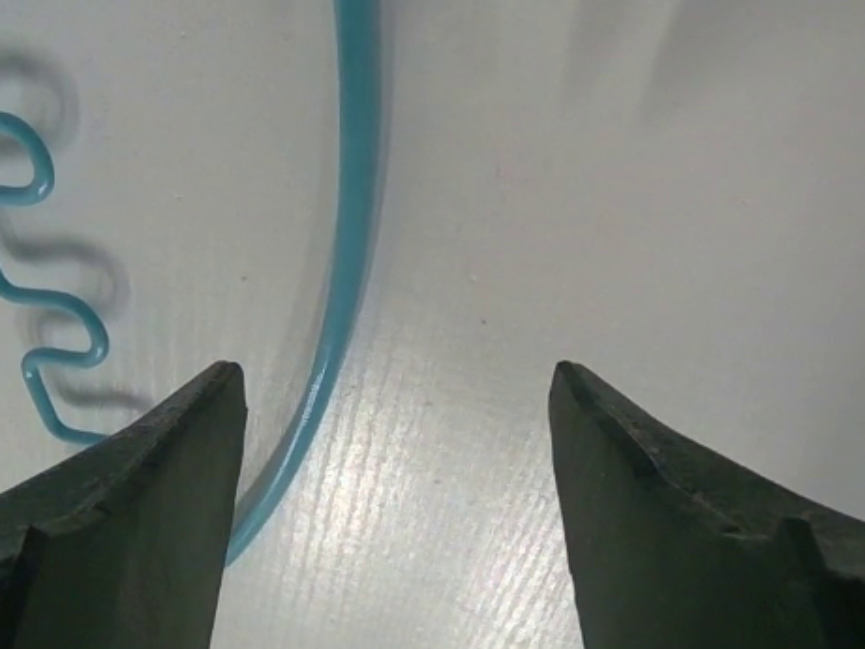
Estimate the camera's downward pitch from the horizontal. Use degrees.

around 56 degrees

